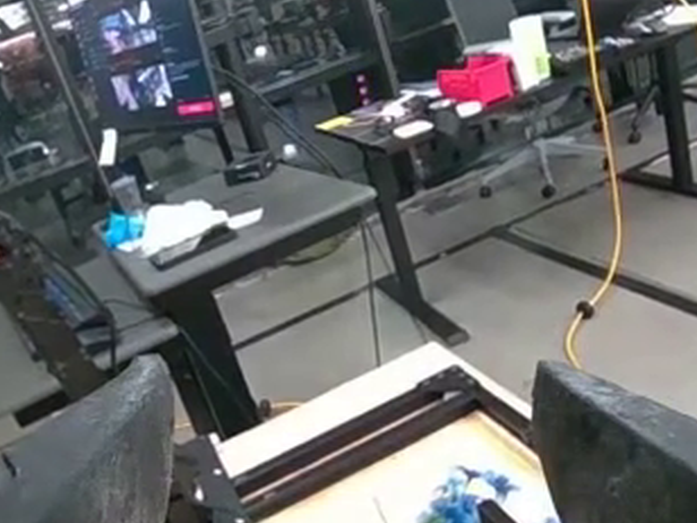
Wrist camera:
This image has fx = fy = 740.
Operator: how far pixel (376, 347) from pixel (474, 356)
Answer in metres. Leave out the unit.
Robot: 0.40
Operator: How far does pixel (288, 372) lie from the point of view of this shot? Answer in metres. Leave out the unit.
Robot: 2.90
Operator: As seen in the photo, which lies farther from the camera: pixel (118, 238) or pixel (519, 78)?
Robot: pixel (519, 78)
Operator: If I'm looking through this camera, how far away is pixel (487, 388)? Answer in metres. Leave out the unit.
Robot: 0.90
